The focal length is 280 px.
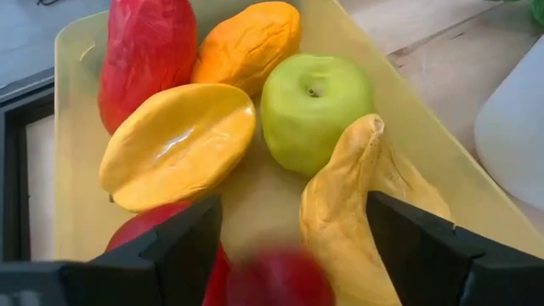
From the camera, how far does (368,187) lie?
0.110 meters

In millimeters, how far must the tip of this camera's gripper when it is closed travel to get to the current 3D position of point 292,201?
75

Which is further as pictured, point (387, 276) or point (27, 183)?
point (27, 183)

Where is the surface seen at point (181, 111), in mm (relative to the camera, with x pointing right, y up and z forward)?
(-53, 25, 159)

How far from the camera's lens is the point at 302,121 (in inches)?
5.75

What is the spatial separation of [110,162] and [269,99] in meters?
0.095

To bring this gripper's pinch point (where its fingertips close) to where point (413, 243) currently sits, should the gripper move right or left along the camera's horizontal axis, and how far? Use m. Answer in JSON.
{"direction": "right", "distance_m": 0.030}

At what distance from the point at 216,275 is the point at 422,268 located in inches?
3.24

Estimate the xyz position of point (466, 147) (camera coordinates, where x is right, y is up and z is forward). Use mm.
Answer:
(136, 6, 192)

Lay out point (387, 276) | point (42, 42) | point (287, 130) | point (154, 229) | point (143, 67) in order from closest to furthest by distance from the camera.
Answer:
point (154, 229) < point (387, 276) < point (287, 130) < point (143, 67) < point (42, 42)

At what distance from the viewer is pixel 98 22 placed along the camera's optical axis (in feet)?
0.657

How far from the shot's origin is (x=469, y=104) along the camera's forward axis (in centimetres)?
20.9

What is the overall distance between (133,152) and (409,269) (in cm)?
14.5

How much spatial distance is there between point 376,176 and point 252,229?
0.309ft

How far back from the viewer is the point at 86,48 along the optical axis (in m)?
0.208

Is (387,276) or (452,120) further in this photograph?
(452,120)

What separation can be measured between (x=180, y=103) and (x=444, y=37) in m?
0.237

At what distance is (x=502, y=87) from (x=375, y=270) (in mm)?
146

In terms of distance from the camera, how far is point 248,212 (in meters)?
0.183

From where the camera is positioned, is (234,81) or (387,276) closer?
(387,276)

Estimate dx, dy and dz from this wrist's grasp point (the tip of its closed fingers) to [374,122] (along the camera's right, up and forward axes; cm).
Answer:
(3.1, 3.2, 0.2)

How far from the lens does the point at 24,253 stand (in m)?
0.188

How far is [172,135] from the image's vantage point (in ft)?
0.530

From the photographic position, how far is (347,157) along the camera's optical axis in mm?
110

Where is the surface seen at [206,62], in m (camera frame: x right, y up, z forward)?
(-0.048, 0.066, 0.194)

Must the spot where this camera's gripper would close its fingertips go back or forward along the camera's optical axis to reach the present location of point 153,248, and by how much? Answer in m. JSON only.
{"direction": "back", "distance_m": 0.047}

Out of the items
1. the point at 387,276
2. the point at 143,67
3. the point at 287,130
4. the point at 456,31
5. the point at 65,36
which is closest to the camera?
the point at 387,276
